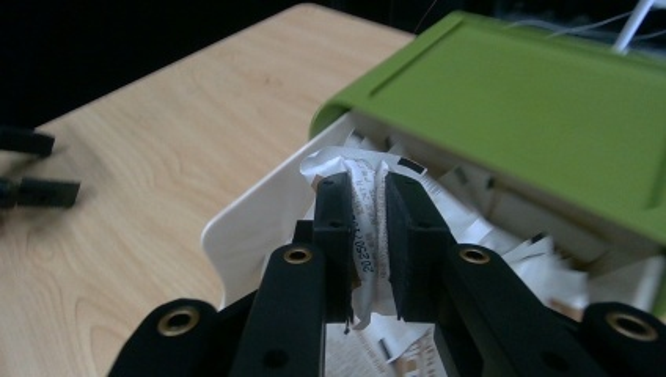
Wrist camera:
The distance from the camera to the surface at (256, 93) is 40.3 cm.
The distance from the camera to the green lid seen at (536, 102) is 15.6 cm.
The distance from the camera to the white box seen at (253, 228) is 16.0 cm.
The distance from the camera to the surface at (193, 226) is 27.8 cm.
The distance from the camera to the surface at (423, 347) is 13.6 cm.
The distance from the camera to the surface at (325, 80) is 41.2 cm.
